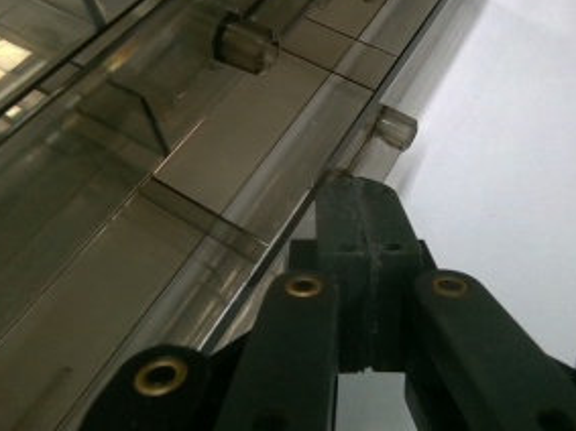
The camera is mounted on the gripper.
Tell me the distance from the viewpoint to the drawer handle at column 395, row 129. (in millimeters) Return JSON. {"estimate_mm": 117}
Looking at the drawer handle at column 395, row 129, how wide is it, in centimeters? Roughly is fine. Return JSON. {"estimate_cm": 1}
